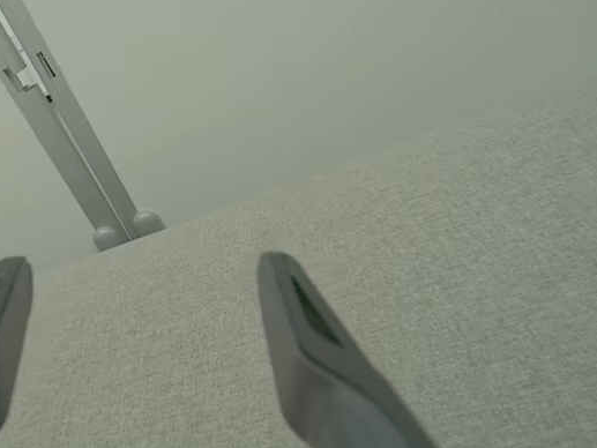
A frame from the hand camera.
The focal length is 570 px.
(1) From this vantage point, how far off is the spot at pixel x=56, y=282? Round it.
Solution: 18in
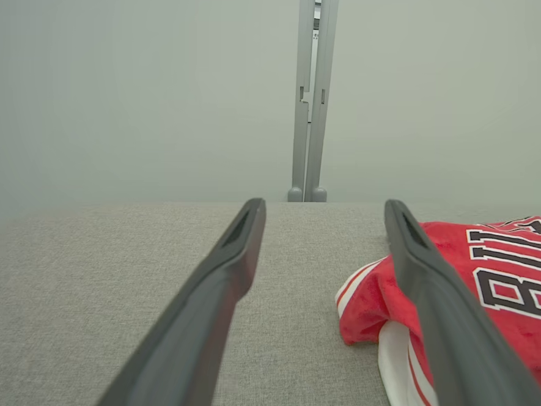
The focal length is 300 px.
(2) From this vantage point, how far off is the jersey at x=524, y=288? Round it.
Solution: 7in
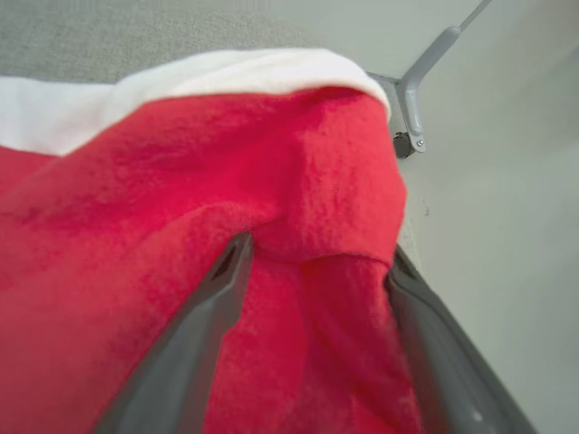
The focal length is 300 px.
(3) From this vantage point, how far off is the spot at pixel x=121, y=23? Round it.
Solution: 7in
